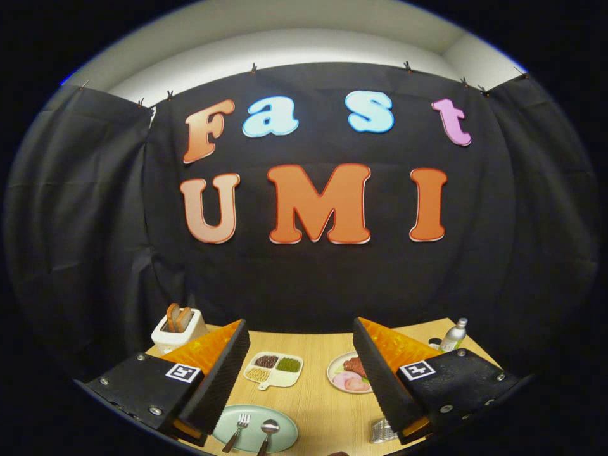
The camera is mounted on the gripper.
Question: Of the spot at pixel <361, 132> and the food plate at <347, 380>, which has the smaller depth? Use a full sentence.
Answer: In this photo, of the spot at pixel <361, 132> and the food plate at <347, 380>, the one closer to the camera is the food plate at <347, 380>.

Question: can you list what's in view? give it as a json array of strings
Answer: ["gripper jaws", "wooden table", "toaster with bread", "divided tray of food", "round plate of food", "green plate", "fork", "spoon", "bottle", "black curtain", "colorful letters"]

Question: How far do you reckon the toaster at <179, 326> is from the spot at pixel <160, 194>? Use a full sentence.
Answer: From the toaster at <179, 326> to the spot at pixel <160, 194> it is 27.7 inches.

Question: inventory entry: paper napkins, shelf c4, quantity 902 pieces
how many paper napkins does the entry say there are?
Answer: the entry says there are 902 pieces.

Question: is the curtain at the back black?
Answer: yes, the curtain at the back is black.

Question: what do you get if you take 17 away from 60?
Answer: taking 17 away from 60 gives you 43.

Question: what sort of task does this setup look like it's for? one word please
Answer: dining

Question: Distance from camera: which is greater, the bottle at <453, 334> or the toaster at <179, 326>? Use a full sentence.
Answer: Between the bottle at <453, 334> and the toaster at <179, 326>, the greater distance from the camera belongs to the toaster.

